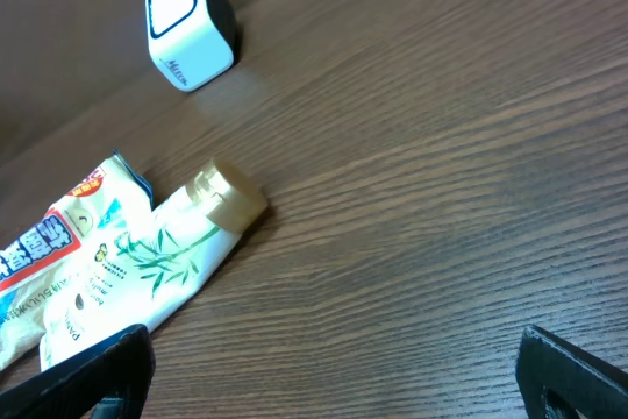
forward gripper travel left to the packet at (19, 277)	175 mm.
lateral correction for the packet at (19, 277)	Left.
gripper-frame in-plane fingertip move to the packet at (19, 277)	Left by 252 mm; down by 104 mm.
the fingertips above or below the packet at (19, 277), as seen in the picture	Below.
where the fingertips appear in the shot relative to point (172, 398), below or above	Above.
